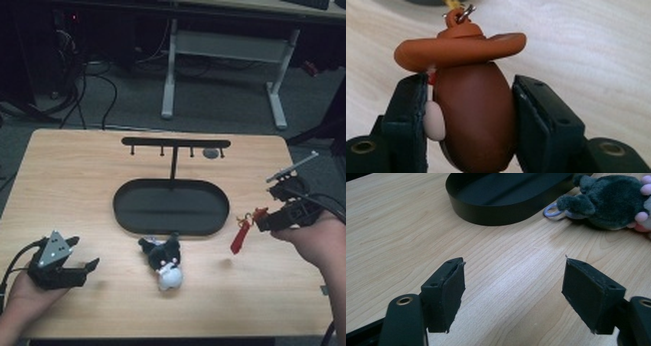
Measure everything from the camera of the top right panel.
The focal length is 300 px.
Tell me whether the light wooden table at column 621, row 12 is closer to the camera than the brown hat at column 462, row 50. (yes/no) No.
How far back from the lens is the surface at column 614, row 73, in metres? 0.302
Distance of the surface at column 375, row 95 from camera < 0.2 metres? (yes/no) No.
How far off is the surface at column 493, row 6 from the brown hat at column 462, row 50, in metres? 0.210
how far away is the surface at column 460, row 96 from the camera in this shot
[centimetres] 9.1
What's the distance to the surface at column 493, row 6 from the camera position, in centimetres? 28.8
